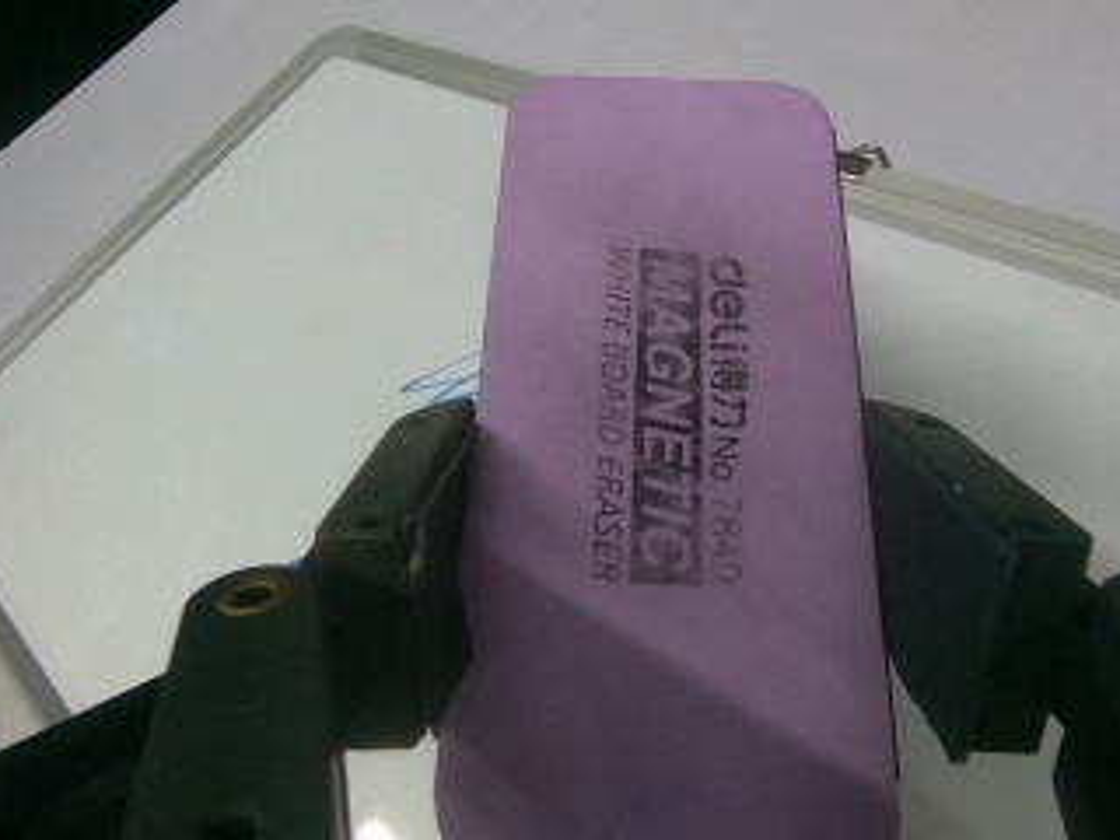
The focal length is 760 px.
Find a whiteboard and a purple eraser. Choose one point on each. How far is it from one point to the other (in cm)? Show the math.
Whiteboard: at (138, 467), depth ≈ 24.4 cm
Purple eraser: at (673, 712), depth ≈ 8.1 cm
Difference in the image plane ≈ 15.5 cm
Depth difference = 24.4 − 8.1 = 16.3 cm
Straight-line distance = √(difference in the image plane² + depth difference²) = √(15.5² + 16.3²) = 22.5 cm
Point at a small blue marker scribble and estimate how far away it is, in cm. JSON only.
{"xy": [446, 376], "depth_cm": 22.3}
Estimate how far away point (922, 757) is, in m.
0.141
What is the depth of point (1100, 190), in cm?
20.0
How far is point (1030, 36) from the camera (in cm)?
23.4
